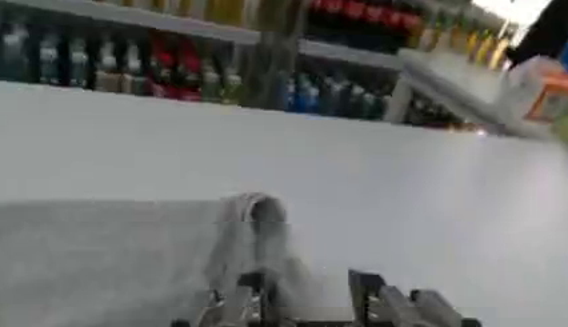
> Report the point-to-point distance between point (344, 176) and the grey T-shirt near (16, 283). [centimeters] A rough figure will do.
32 cm
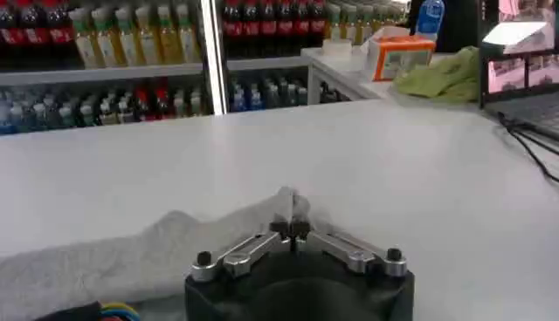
> Report the point-to-point distance between the T-shirt near (132, 257) and point (163, 260). [centimeters] A rough figure will do.
3 cm
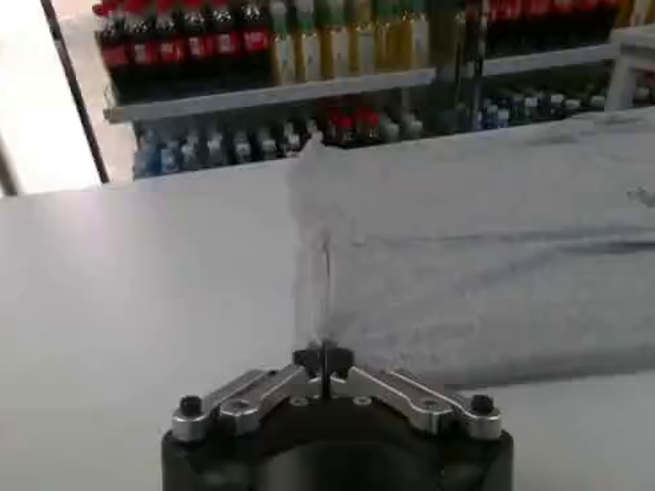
> Report the point-to-point distance between point (23, 75) and point (22, 108). [centimeters] A rough figure will do.
13 cm
